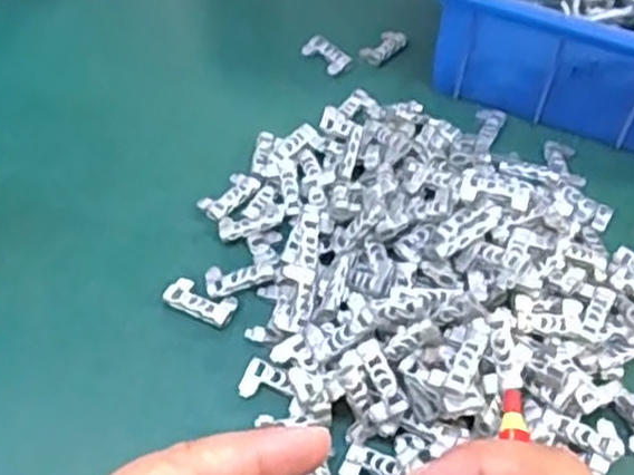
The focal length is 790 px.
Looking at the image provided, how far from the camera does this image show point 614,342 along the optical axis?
32.8cm

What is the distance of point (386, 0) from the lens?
0.507m

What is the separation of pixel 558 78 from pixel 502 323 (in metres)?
0.167

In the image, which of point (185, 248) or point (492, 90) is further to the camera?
point (492, 90)

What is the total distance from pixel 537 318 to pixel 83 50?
0.300 m

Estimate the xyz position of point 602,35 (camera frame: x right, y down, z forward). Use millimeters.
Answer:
(143, -101, 388)

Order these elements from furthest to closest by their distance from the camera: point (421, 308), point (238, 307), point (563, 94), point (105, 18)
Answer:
1. point (105, 18)
2. point (563, 94)
3. point (238, 307)
4. point (421, 308)

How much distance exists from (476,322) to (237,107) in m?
0.198

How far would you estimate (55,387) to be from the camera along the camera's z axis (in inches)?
12.71

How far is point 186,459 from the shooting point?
20.4 centimetres

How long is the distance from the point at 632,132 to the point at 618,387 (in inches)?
6.21

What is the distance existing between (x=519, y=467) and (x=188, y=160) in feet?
0.868

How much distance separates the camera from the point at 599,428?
1.007ft

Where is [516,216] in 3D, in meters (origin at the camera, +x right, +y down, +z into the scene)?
(0.086, -0.009, 0.338)

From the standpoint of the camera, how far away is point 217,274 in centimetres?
35.3

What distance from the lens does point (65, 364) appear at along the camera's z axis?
12.99 inches

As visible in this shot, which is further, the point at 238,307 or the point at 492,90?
the point at 492,90

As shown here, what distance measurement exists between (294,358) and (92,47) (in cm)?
24.5

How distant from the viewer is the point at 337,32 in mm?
488

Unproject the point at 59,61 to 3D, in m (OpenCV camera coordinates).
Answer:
(-0.145, -0.099, 0.451)

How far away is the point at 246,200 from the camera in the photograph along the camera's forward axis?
15.14 inches

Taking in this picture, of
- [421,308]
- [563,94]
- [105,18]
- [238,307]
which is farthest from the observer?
[105,18]

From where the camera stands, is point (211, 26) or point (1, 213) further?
point (211, 26)
